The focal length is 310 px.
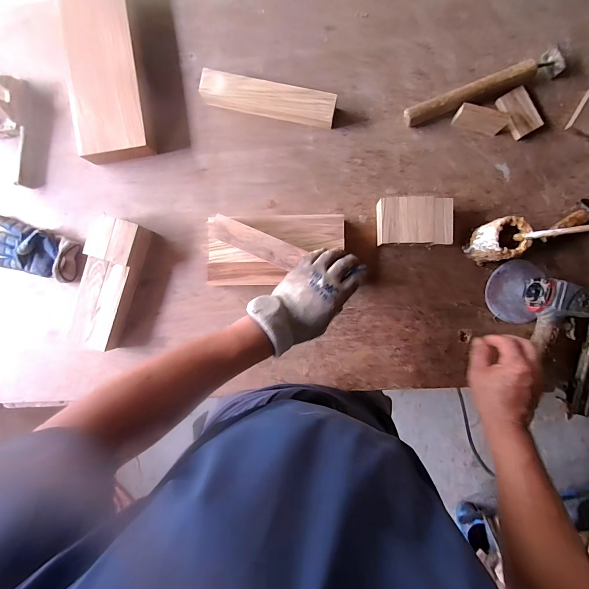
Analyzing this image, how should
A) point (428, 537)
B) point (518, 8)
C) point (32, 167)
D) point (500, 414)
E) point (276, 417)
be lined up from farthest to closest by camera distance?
point (32, 167)
point (518, 8)
point (500, 414)
point (276, 417)
point (428, 537)

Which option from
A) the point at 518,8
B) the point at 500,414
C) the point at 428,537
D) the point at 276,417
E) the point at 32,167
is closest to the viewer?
the point at 428,537

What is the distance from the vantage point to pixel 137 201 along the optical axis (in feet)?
2.06

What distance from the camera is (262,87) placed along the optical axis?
20.89 inches

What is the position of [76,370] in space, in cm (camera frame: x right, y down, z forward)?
(-46.9, 16.4, 65.7)

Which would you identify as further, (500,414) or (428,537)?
(500,414)

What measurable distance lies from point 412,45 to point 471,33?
10.6cm

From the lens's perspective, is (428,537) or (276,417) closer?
(428,537)

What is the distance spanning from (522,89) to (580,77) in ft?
0.36

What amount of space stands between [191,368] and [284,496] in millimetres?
185

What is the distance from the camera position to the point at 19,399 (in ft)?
2.11

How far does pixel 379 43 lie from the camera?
556mm

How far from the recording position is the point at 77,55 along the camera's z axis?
0.57 metres

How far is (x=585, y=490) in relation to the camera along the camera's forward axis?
3.785ft

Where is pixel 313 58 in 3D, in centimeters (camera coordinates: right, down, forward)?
(3.6, -45.2, 58.4)

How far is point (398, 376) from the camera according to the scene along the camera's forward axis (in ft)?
1.93

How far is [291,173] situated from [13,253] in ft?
1.95

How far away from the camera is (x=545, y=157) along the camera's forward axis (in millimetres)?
559

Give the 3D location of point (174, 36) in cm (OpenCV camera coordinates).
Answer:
(-23.2, -50.0, 59.0)

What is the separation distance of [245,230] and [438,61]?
47.1 cm

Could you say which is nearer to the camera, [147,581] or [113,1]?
[147,581]

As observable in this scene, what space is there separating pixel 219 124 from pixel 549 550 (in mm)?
785

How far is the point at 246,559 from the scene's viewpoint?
16.4 centimetres
